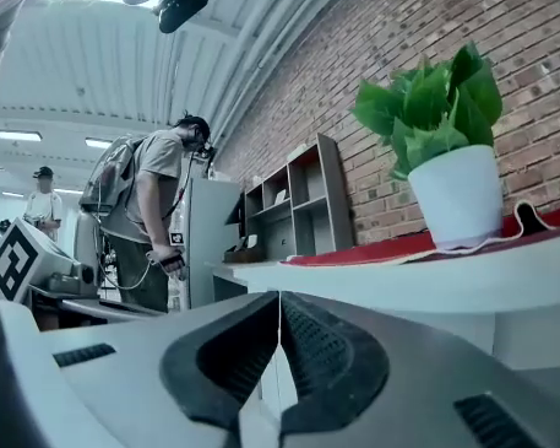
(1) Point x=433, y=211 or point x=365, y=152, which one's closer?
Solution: point x=433, y=211
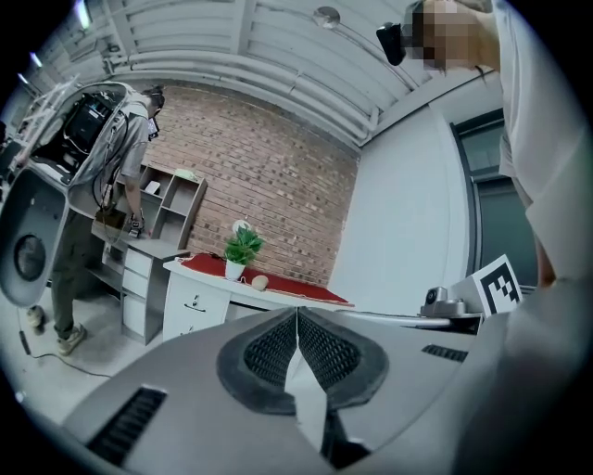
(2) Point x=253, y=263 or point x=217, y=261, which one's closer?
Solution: point x=217, y=261
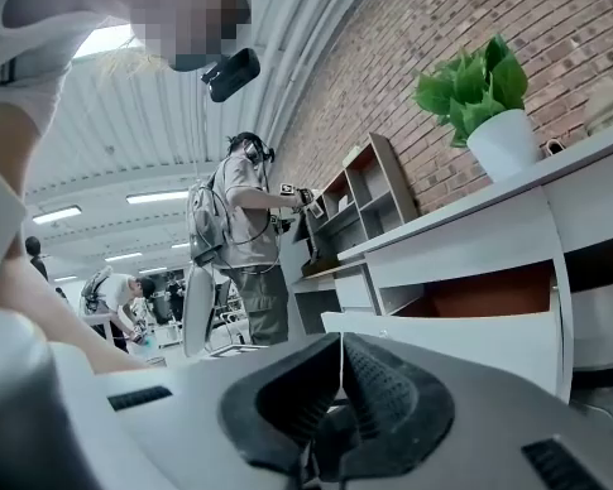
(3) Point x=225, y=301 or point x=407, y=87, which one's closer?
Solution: point x=407, y=87
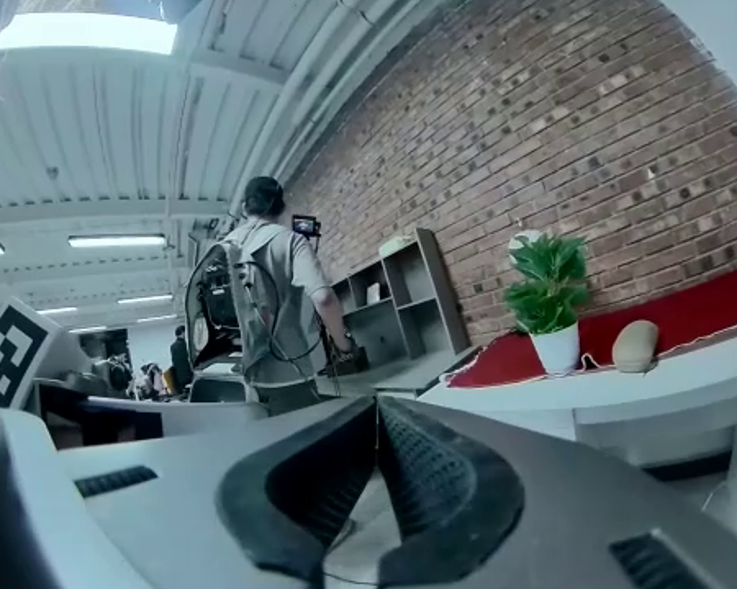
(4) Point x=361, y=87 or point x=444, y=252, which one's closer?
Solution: point x=444, y=252
